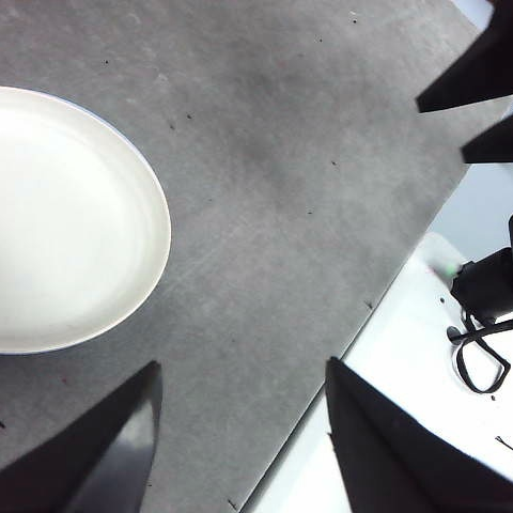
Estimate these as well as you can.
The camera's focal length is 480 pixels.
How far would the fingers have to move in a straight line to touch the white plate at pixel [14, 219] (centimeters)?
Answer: I'd put it at 27 centimeters.
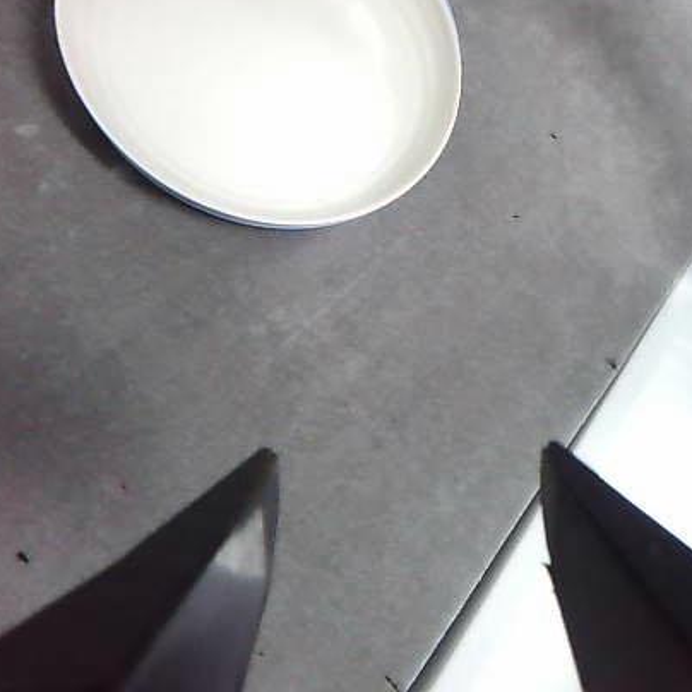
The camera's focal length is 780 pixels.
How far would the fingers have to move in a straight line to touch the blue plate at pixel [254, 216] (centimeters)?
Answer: I'd put it at 27 centimeters.
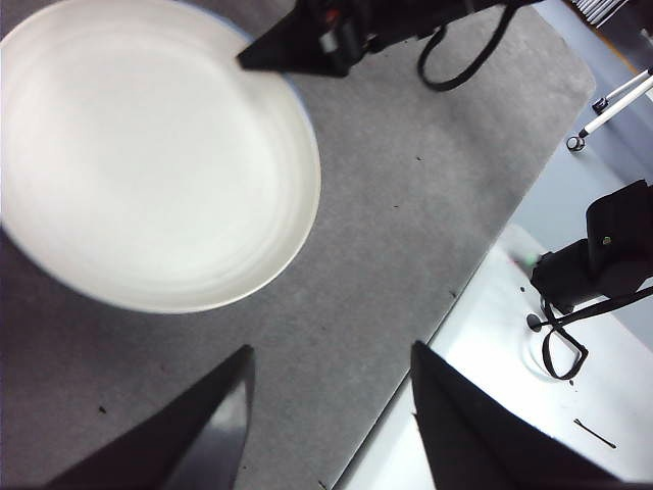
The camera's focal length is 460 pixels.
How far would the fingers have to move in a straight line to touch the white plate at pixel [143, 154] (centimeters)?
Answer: I'd put it at 24 centimeters.
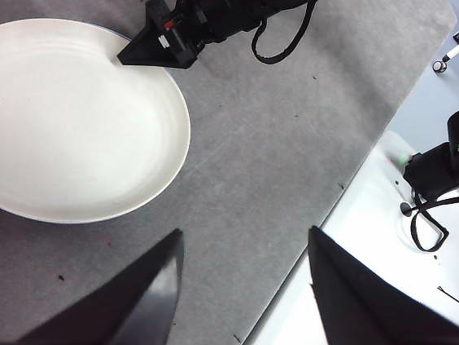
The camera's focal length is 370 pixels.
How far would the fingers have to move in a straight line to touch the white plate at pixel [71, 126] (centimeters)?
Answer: I'd put it at 26 centimeters.
